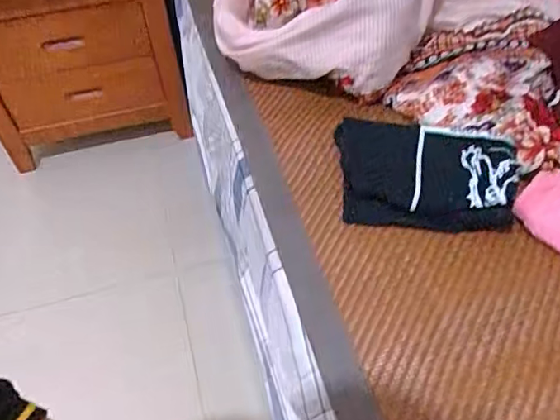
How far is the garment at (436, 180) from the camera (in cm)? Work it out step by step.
Endpoints: (340, 170), (518, 184)
True size ~ 22.3 cm
Size in the image = sqrt((518 - 340)**2 + (184 - 170)**2) = 179 px
Focal length ~ 530 px
Depth = focal length * true size / size in the image = 530 * 22.3 / 179 = 66.0 cm
